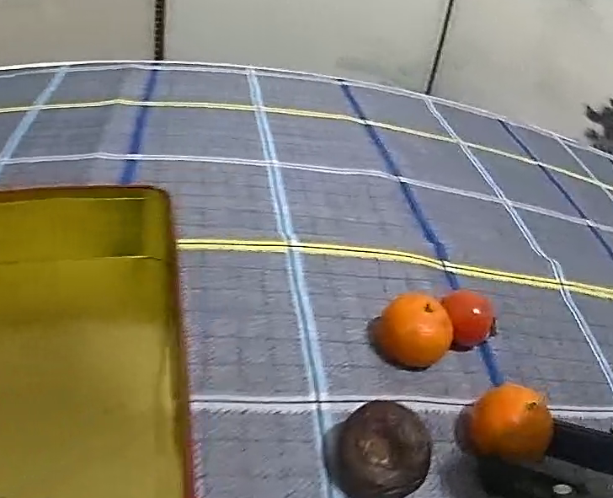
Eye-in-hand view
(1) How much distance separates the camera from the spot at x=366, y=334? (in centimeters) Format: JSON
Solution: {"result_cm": 26.7}
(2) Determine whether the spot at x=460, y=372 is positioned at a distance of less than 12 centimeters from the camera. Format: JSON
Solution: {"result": false}
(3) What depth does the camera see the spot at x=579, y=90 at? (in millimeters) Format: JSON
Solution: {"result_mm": 887}
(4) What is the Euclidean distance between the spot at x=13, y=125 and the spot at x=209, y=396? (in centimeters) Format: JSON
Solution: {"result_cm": 32.7}
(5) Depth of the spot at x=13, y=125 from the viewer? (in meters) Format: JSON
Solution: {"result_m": 0.393}
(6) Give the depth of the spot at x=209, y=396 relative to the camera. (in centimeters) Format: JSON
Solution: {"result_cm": 21.5}
